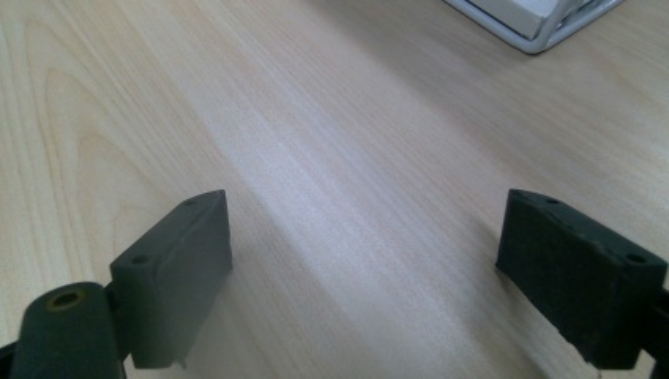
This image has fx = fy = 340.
Question: Could you check if the surface at 349,245 is closer to the camera than 7 cm? Yes or no?
Answer: no

Question: Let me know whether the surface at 182,142 is farther from the camera than 20 cm. Yes or no?
Answer: no

Question: The surface at 597,204 — depth, in cm?
Answer: 10.9 cm

Question: If I'm looking through this camera, how far away is the surface at 611,157, in cm?
Answer: 11.8 cm

Question: Depth reading at the surface at 646,155, in cm?
Answer: 11.8 cm

Question: please estimate depth for the surface at 448,182
Give it in cm.
Answer: 11.3 cm

Question: Distance, the surface at 182,142 to the surface at 646,155, in cm?
Answer: 16.2 cm

